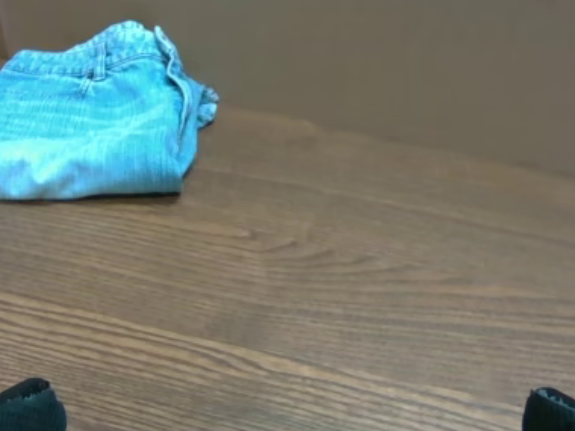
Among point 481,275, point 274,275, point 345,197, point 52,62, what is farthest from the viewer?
point 52,62

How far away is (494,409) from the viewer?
0.294 metres

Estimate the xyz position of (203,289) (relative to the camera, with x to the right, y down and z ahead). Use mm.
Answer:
(-59, 52, 346)

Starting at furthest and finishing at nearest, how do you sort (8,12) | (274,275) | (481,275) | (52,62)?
1. (8,12)
2. (52,62)
3. (481,275)
4. (274,275)

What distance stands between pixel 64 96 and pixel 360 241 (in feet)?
1.084

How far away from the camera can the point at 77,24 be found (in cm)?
59.9

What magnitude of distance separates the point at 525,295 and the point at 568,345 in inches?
2.03

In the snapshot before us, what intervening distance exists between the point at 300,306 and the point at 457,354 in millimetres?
112

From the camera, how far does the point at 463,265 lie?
1.357 feet

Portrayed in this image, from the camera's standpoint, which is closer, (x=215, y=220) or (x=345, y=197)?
(x=215, y=220)

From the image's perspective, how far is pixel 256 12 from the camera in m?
0.552

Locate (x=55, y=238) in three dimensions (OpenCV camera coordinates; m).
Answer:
(-0.174, 0.017, 0.369)

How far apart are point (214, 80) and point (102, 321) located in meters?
0.381

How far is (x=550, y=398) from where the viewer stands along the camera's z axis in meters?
0.086

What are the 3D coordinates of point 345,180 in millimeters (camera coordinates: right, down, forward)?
(60, -35, 507)

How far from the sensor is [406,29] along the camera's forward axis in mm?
533

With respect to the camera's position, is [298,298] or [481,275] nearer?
[298,298]

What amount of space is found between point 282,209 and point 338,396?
19.9cm

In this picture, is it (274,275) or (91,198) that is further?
(91,198)

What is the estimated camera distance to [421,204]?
1.597 ft

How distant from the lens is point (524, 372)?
1.055 feet

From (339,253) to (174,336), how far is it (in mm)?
156

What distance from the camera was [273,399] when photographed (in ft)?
0.914
